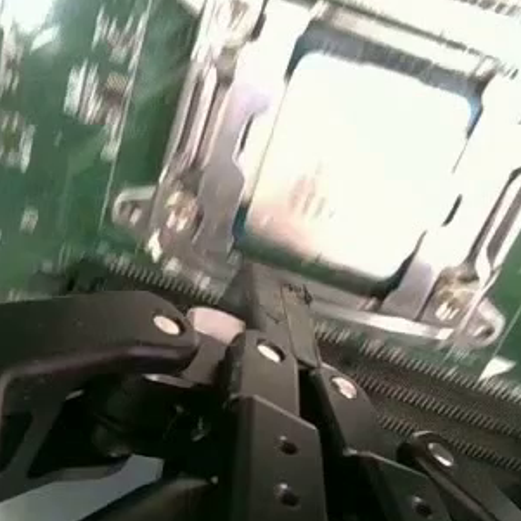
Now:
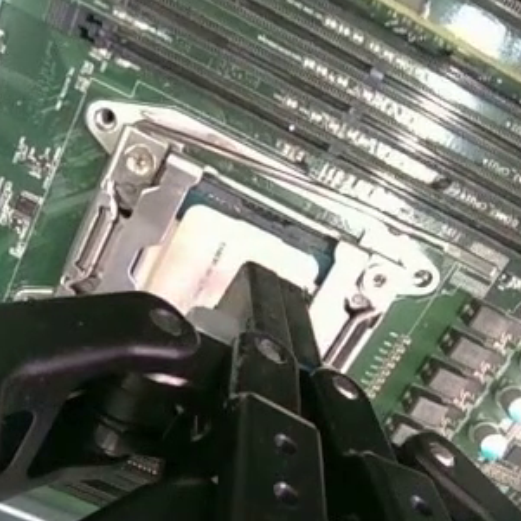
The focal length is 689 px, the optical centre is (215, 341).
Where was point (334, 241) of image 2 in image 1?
[485, 78]
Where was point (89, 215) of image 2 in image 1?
[183, 93]
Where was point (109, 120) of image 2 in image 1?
out of view
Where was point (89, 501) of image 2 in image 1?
hidden
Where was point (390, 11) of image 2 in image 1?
out of view
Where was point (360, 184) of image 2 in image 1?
out of view
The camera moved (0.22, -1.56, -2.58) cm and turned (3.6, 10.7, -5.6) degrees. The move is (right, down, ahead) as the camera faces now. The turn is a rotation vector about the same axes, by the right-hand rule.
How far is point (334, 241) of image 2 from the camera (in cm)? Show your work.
In image 1: (485, 78)
Lens distortion: small
Without the rotation = (485, 78) rotated by (-3.6, -10.7, 5.6) degrees = (362, 159)
Disparity in y = 159 - 241 = -82 px
Pixels from centre = 159 - 341 = -182 px
Depth = (focal length * move down - pixels from centre * move ahead) / disparity = (689 * (-1.56) - (-182) * (-2.58)) / (-82) = (-1074.84 - 469.56) / (-82) = -1544.4 / (-82) = 18.8 cm
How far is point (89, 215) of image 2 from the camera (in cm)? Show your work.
In image 1: (183, 93)
Lens distortion: small
Without the rotation = (183, 93) rotated by (-3.6, -10.7, 5.6) degrees = (76, 128)
Disparity in y = 128 - 215 = -87 px
Pixels from centre = 128 - 341 = -213 px
Depth = (focal length * move down - pixels from centre * move ahead) / disparity = (689 * (-1.56) - (-213) * (-2.58)) / (-87) = (-1074.84 - 549.54) / (-87) = -1624.38 / (-87) = 18.7 cm
